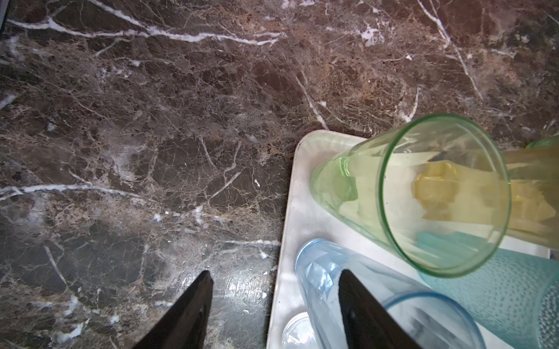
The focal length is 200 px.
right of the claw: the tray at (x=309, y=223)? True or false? True.
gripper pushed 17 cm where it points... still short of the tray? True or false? False.
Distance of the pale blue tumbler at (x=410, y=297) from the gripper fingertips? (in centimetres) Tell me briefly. My estimate: 7.2 cm.
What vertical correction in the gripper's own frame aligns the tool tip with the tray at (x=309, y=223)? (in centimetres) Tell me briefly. It's 7.4 cm down in the gripper's frame.
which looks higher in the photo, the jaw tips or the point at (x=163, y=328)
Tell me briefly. In the photo, the jaw tips appear higher than the point at (x=163, y=328).
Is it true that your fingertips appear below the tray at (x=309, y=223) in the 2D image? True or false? True.
